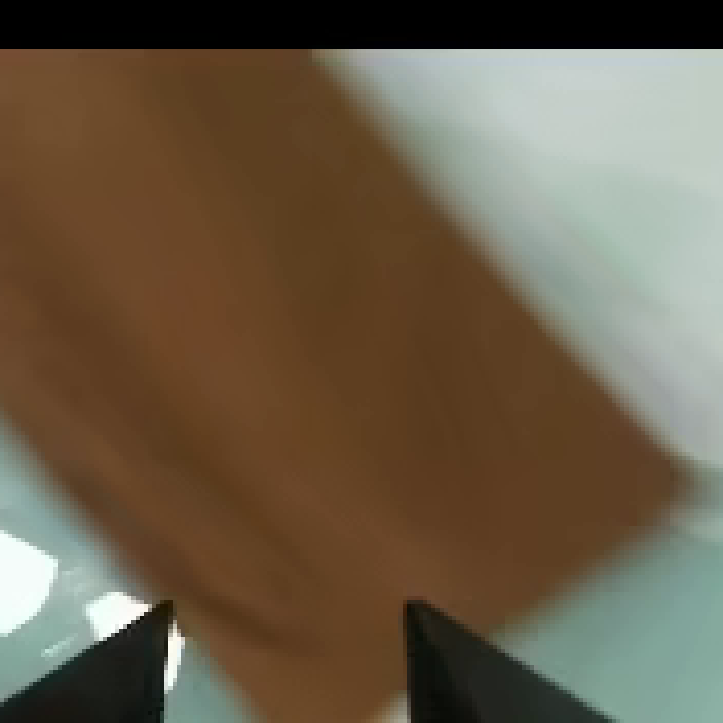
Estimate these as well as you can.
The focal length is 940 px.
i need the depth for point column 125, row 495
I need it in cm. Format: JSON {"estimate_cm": 37.9}
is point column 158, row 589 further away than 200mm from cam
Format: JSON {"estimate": true}
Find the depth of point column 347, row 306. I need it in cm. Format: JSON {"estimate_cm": 35.3}
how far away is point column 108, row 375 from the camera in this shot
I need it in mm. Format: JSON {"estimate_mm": 375}
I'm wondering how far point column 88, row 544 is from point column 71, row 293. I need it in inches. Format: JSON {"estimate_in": 4.3}
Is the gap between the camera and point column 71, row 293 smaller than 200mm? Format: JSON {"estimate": false}
